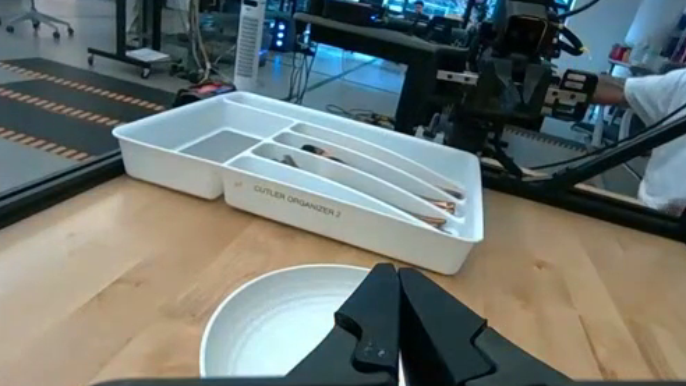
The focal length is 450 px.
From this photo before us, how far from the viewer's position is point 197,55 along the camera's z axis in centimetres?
438.2

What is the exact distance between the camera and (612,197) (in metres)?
0.735

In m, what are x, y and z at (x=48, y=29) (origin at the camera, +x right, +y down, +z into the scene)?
(-3.172, -1.752, 5.026)

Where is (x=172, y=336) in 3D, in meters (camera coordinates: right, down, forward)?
(-0.114, 0.096, 0.301)

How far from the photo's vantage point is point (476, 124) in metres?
0.692

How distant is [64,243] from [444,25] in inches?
49.14

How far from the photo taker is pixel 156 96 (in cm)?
366.1

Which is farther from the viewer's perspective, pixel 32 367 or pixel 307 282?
pixel 307 282

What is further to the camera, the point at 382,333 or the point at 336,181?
the point at 336,181

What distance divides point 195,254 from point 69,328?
11.9 cm

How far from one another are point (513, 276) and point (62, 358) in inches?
15.72

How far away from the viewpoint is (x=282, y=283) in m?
0.347

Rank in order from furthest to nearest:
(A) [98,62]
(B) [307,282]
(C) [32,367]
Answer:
1. (A) [98,62]
2. (B) [307,282]
3. (C) [32,367]

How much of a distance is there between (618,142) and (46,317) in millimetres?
737

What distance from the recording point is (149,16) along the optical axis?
4.357 meters

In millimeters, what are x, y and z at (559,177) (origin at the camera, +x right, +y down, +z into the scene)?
(336, -23, 686)

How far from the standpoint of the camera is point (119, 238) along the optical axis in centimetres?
39.5

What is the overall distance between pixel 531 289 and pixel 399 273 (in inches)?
15.95

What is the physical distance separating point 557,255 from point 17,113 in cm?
321.3

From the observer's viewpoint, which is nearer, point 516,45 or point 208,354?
point 208,354

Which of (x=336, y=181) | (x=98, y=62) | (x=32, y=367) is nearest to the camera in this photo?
(x=32, y=367)

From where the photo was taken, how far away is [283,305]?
340 mm

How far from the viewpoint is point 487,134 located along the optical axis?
695mm
